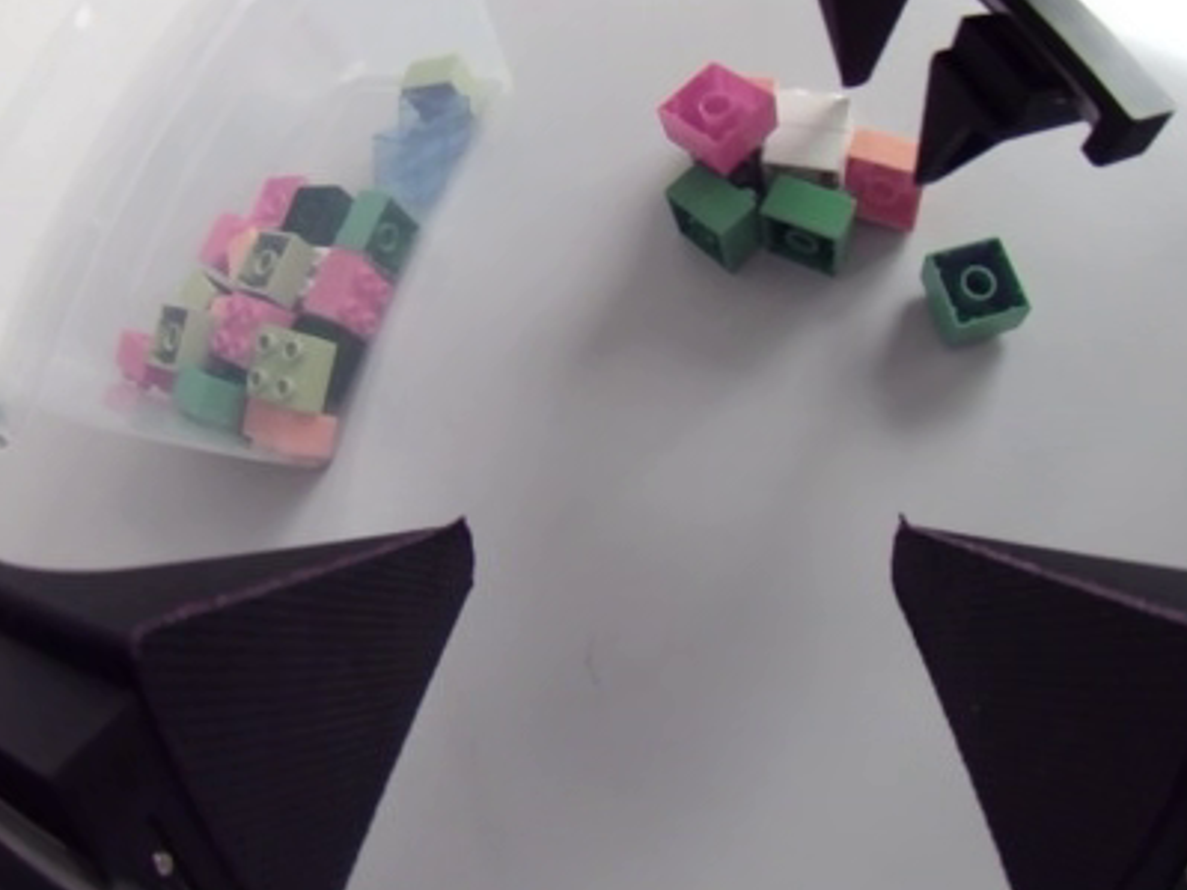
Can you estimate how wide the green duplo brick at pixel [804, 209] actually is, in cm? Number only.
3.4
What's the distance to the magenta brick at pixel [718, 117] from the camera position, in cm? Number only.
23.4
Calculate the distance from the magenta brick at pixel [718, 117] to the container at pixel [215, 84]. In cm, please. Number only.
17.3
